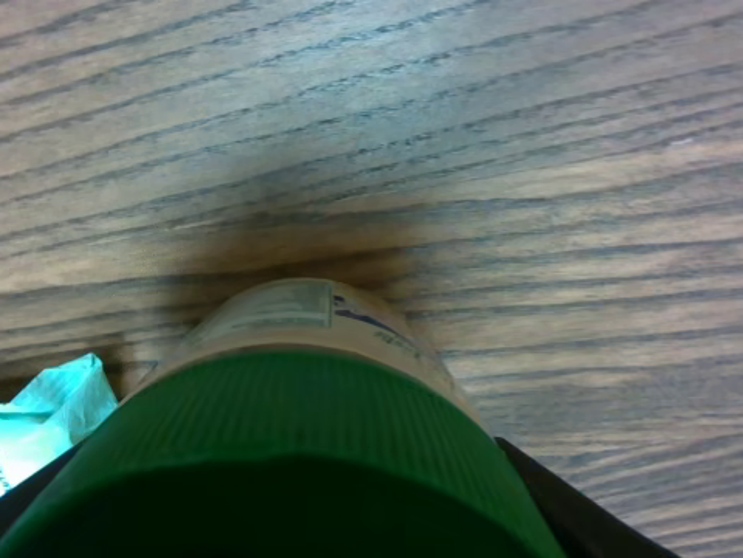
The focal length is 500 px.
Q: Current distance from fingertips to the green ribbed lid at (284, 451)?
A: 4.4 cm
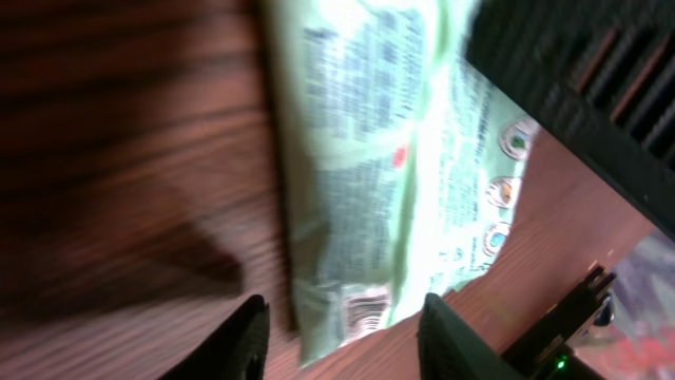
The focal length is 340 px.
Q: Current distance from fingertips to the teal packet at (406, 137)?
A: 5.1 cm
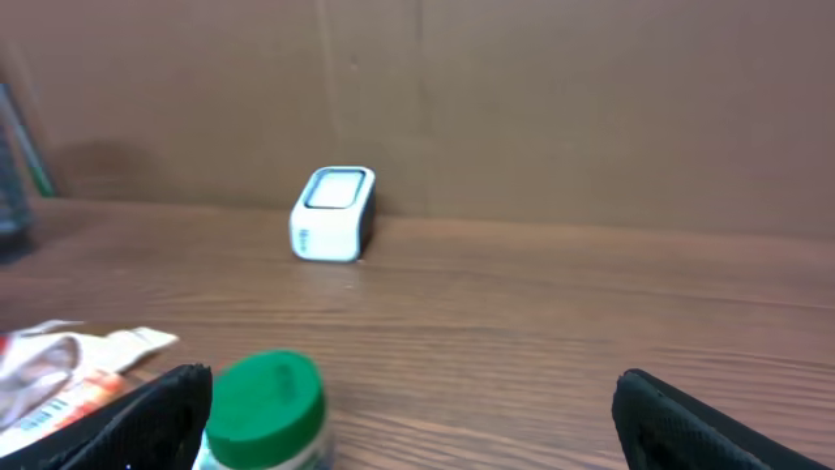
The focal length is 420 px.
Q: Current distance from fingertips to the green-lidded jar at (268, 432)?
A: 15.4 cm
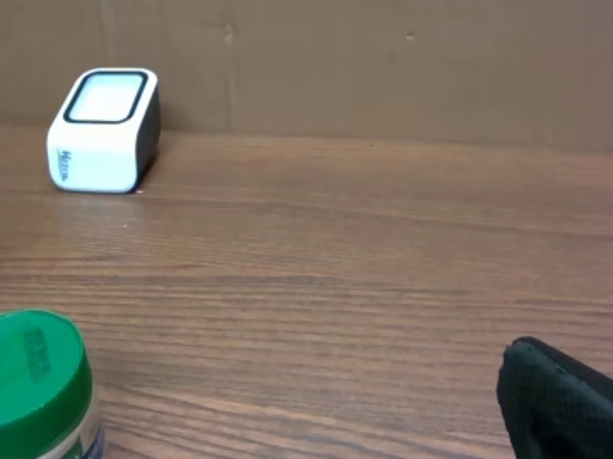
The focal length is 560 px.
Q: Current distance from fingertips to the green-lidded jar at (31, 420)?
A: 15.6 cm
